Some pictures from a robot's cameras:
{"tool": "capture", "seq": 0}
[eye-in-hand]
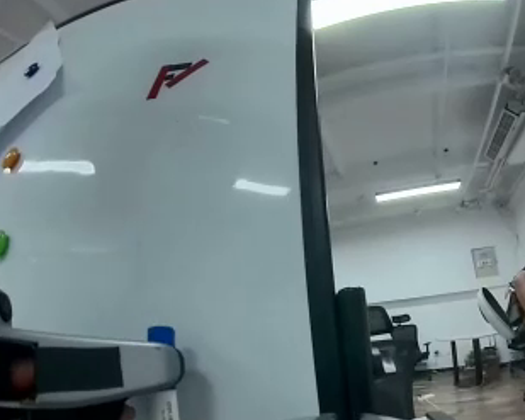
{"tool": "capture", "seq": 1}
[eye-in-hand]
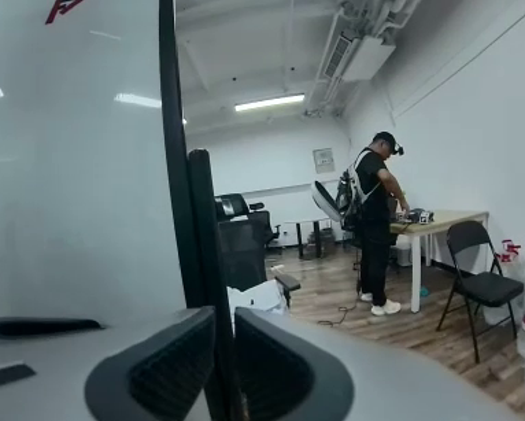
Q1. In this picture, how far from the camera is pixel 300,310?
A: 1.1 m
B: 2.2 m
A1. B

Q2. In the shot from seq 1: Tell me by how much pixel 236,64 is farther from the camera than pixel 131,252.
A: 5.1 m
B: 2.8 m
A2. B

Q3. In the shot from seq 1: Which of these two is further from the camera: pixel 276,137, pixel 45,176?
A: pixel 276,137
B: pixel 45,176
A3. A

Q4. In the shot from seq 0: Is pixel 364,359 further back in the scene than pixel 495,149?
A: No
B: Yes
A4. A

